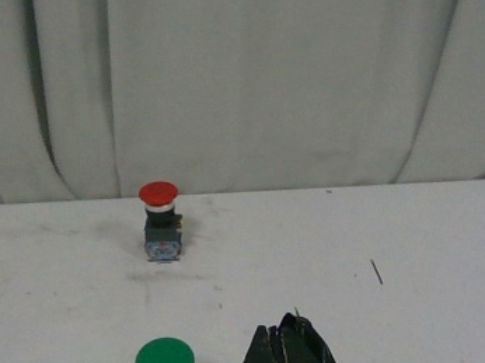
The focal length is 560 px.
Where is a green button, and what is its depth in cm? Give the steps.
Pixel: (164, 362)
Opposite edges: (136, 361), (194, 361)
Span in the image = 194 − 136 = 58 px
True span ≈ 3.9 cm
Distance from the camera = focal length × true span ÷ span in the image = 560 × 3.9 ÷ 58 = 37.7 cm
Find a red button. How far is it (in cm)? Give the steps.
Pixel: (157, 194)
Opposite edges: (139, 194), (177, 194)
Span in the image = 177 − 139 = 38 px
True span ≈ 3.8 cm
Distance from the camera = focal length × true span ÷ span in the image = 560 × 3.8 ÷ 38 = 56.0 cm
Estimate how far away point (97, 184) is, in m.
0.692
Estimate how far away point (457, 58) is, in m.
0.592
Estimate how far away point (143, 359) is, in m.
0.376
